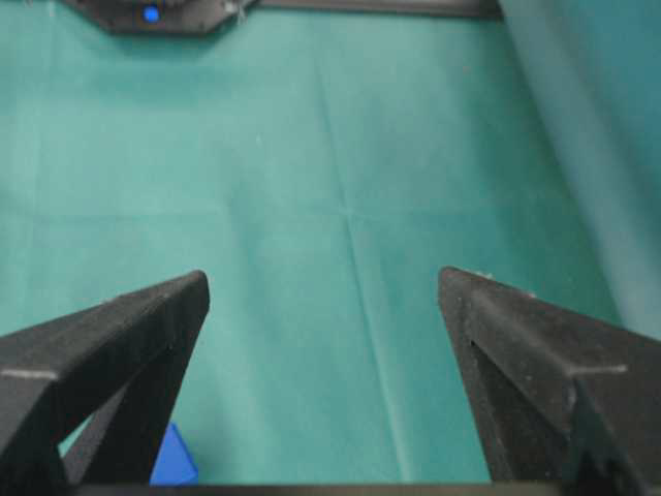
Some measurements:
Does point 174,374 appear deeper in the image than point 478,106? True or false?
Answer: false
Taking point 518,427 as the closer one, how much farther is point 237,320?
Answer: 35.3 cm
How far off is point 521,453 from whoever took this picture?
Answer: 11.8 cm
